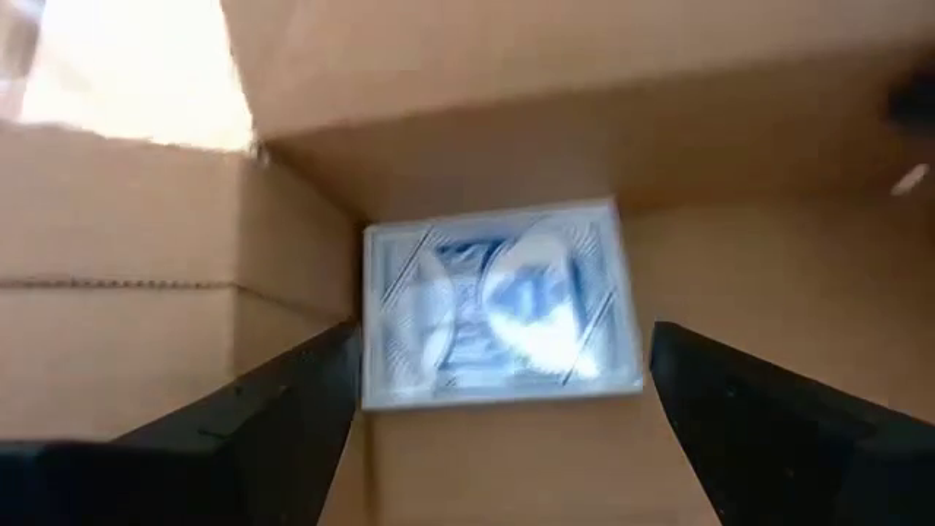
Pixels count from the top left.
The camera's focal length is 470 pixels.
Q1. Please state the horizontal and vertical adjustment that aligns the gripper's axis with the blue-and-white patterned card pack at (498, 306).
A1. 0.2 centimeters right and 2.0 centimeters down

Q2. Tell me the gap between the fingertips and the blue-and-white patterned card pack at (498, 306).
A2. 6.5 centimeters

